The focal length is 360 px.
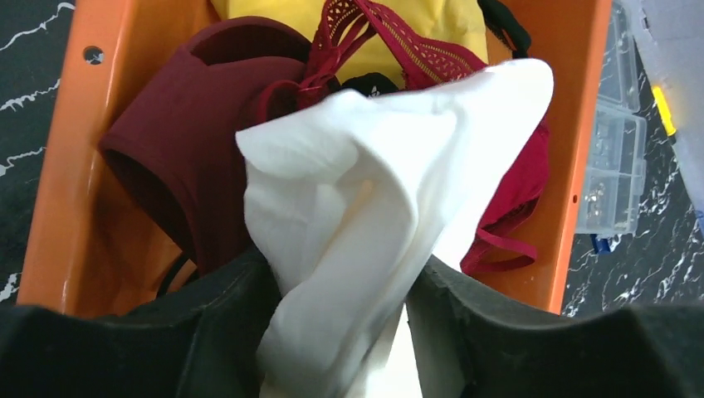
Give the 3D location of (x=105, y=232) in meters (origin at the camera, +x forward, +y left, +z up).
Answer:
(0.140, 0.095, -0.012)

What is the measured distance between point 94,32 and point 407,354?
0.502ft

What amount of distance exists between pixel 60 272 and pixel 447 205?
128mm

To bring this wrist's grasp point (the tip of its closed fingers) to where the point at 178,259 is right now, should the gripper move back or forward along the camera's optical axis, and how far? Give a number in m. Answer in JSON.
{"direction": "forward", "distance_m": 0.074}

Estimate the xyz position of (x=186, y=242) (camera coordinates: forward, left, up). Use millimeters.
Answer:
(149, 67, -17)

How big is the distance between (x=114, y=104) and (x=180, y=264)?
12.3cm

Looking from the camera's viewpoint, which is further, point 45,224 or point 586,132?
point 586,132

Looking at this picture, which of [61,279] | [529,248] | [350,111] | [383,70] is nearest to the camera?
[350,111]

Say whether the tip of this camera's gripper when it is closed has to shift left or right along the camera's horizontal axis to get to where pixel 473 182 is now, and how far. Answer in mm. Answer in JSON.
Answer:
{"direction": "right", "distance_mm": 41}

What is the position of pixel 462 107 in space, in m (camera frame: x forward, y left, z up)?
(0.107, -0.035, 0.028)

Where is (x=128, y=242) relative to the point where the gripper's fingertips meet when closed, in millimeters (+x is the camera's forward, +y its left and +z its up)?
(24, 103, -2)

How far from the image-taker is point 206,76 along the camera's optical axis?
12.9 centimetres

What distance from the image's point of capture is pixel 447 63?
0.172 meters

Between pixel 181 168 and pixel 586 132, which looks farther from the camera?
pixel 586 132

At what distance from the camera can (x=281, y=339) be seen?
9.8 cm

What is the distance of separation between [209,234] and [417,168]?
0.271ft

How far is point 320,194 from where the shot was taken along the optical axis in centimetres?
10.1

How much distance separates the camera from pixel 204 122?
0.423 feet

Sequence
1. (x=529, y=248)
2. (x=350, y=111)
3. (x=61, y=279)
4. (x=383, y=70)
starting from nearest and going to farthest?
(x=350, y=111) → (x=61, y=279) → (x=383, y=70) → (x=529, y=248)

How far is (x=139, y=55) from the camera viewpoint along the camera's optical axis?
0.139 meters

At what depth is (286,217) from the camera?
0.347 ft

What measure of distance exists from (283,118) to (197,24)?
0.154 meters

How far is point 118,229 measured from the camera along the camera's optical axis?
0.508 ft

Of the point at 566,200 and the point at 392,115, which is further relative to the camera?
the point at 566,200

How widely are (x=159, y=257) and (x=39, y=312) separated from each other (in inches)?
7.89

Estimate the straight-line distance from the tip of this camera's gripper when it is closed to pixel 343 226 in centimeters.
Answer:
5.1

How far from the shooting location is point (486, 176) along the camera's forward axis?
0.113 m
